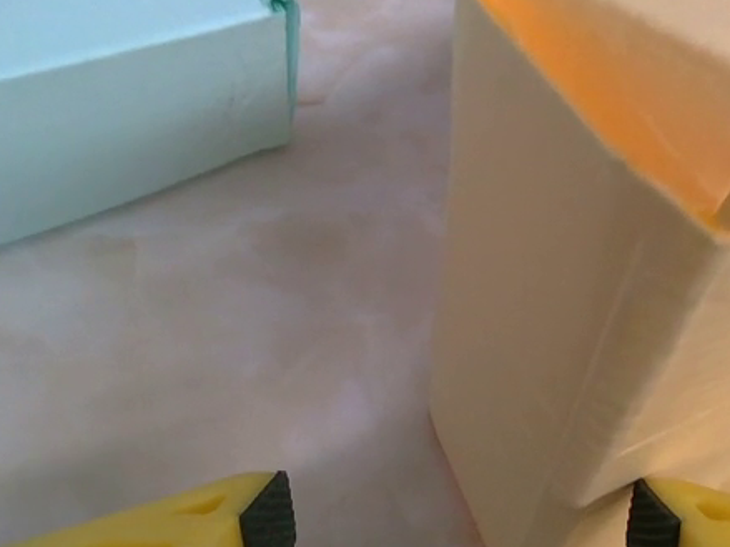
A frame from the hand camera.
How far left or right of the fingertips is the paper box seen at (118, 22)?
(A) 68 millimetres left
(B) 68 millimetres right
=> A
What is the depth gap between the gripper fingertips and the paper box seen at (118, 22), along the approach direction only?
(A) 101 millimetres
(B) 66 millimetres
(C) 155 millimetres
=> B
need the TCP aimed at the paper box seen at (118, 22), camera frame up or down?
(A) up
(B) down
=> A
